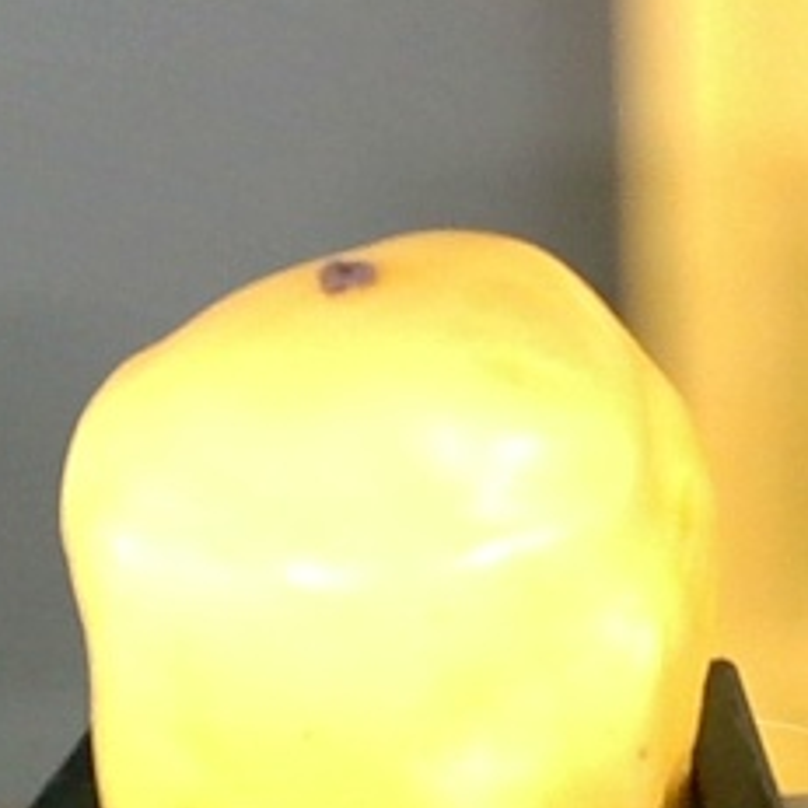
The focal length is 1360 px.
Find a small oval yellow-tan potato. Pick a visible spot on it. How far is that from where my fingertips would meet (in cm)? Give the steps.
Where the fingertips would meet: at (436, 786), depth ≈ 16.4 cm
Small oval yellow-tan potato: at (390, 627), depth ≈ 11.5 cm
Ahead = object depth - fingertip depth = 11.5 - 16.4 = -4.9 cm
Right of the fingertips ≈ -0.1 cm
Down from the fingertips ≈ -3.2 cm
Total distance = √(ahead² + right² + down²) = √((-4.9)² + (-0.1)² + (-3.2)²) = 5.9 cm
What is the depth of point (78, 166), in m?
0.285
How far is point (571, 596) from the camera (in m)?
0.120
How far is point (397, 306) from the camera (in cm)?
12.3
